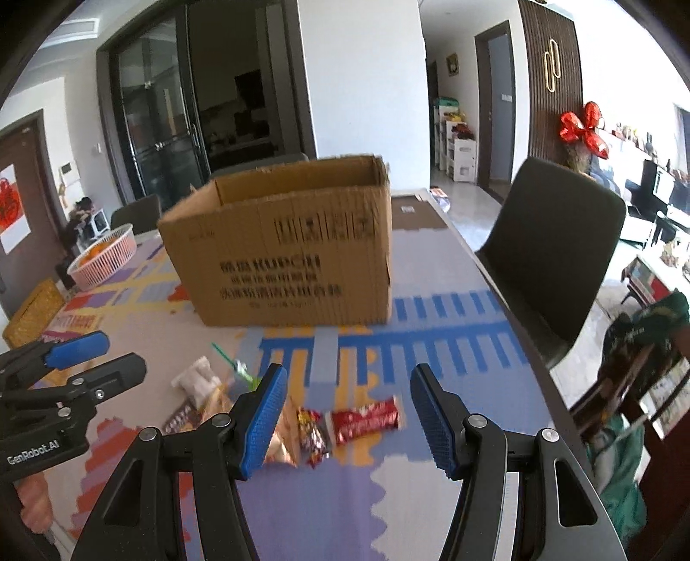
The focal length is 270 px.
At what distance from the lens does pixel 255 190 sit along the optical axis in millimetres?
327

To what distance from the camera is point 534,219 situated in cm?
53.8

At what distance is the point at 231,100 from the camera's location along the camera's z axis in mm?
2562

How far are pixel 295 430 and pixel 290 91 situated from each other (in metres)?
1.565

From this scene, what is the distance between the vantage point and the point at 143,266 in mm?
486

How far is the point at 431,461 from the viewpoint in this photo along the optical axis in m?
0.166

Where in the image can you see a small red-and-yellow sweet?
[313, 432]

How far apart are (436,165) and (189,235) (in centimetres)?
428.4

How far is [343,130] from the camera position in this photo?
115.5cm

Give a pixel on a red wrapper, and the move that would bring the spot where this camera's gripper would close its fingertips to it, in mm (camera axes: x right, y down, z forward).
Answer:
(367, 419), offset (13, 55, 55)

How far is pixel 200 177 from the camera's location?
141.5 centimetres

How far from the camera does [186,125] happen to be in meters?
1.173

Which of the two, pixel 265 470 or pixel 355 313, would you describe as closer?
pixel 265 470

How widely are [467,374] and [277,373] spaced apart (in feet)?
0.607

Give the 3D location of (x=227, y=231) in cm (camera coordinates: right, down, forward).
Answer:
(-10.7, -5.8, 21.3)

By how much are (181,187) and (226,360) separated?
179.1 centimetres

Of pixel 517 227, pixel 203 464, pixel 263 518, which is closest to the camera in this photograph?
pixel 203 464

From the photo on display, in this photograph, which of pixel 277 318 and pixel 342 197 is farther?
pixel 277 318

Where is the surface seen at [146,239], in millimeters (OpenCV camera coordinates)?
(-630, -179, 639)
